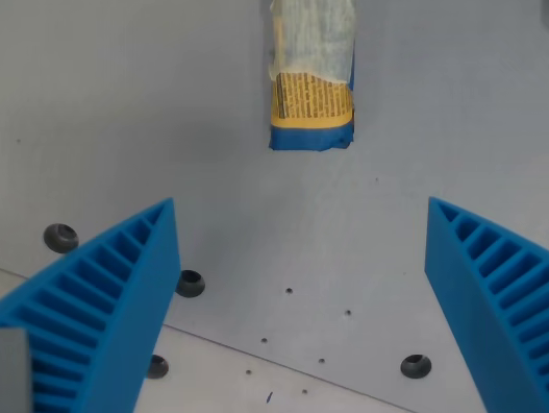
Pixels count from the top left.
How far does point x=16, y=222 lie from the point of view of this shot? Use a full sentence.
Point x=16, y=222 appears at a camera distance of 331 millimetres.

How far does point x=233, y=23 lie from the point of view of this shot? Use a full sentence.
Point x=233, y=23 appears at a camera distance of 284 millimetres.

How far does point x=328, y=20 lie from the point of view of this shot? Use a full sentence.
Point x=328, y=20 appears at a camera distance of 254 millimetres.

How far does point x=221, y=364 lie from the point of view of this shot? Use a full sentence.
Point x=221, y=364 appears at a camera distance of 365 millimetres.

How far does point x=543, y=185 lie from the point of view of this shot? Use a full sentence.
Point x=543, y=185 appears at a camera distance of 311 millimetres.

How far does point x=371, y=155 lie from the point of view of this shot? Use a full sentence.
Point x=371, y=155 appears at a camera distance of 308 millimetres.

